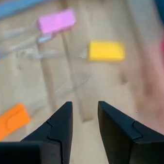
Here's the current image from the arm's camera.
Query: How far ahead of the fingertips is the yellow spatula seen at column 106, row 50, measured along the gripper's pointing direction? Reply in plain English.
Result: The approach depth from the fingertips to the yellow spatula seen at column 106, row 50 is about 16.5 centimeters.
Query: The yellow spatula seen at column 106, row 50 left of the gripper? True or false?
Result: False
